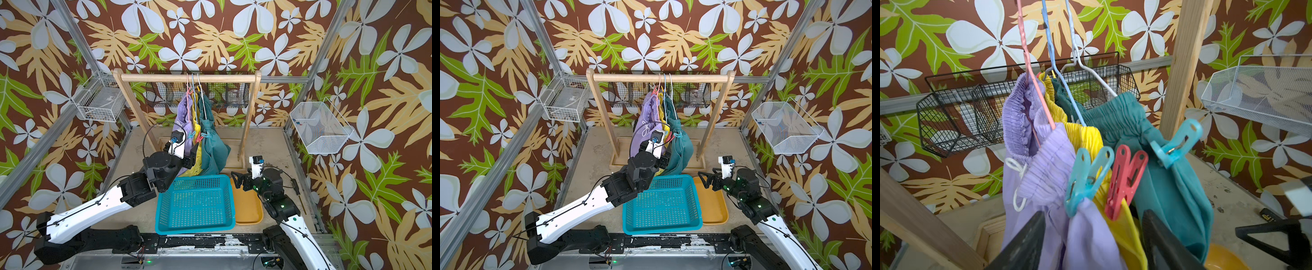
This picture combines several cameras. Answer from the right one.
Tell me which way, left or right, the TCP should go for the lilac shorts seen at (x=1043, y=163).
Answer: In this image, the lilac shorts seen at (x=1043, y=163) sits on the gripper's left.
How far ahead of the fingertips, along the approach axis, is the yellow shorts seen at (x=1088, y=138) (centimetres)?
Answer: For the fingertips to be even with the yellow shorts seen at (x=1088, y=138), the arm must advance 6.4 centimetres.
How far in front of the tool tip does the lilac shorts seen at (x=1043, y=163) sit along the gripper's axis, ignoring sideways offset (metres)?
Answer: Along the gripper's pointing direction, the lilac shorts seen at (x=1043, y=163) lies ahead of the fingertips by 0.032 metres.
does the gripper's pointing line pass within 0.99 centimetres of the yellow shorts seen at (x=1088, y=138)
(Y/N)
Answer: N
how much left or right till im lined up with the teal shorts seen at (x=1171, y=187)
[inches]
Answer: I need to move sideways to line up with the teal shorts seen at (x=1171, y=187), and the move is 2.5 inches right.
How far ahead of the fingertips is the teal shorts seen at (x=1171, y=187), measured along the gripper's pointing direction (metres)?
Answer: To be level with the teal shorts seen at (x=1171, y=187), the gripper must still advance 0.029 metres.
